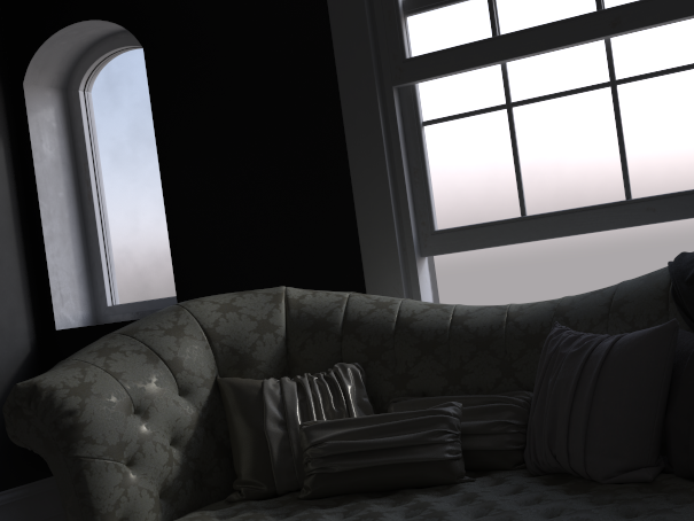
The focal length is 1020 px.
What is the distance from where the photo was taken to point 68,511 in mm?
3121

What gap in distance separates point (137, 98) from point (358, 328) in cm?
242

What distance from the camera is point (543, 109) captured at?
400cm

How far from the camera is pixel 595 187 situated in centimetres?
391

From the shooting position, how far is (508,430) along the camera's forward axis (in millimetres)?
3205

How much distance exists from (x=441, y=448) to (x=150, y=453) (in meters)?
0.94

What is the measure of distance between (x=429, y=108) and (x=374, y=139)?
0.86 ft

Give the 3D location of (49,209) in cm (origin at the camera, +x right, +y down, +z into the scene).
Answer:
(-158, -27, 550)

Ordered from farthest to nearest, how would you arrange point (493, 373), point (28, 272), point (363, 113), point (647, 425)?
point (28, 272), point (363, 113), point (493, 373), point (647, 425)

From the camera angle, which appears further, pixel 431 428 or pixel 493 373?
pixel 493 373

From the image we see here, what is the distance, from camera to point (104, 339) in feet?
11.7

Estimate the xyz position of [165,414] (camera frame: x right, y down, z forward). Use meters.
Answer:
(-0.60, 0.51, 3.40)

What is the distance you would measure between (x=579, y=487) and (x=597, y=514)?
13.9 inches

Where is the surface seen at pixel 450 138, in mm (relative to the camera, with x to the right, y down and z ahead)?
(428, -505, 4206)

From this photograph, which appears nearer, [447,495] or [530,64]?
[447,495]

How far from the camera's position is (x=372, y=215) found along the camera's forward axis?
4.28 m

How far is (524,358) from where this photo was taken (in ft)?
11.1

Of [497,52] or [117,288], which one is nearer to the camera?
[497,52]

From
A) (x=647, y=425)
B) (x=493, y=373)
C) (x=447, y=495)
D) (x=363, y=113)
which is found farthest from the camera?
(x=363, y=113)

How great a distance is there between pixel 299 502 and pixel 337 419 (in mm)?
290

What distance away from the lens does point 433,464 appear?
10.1ft

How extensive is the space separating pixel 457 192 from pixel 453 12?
2.38 feet

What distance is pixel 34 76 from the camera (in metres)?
5.50
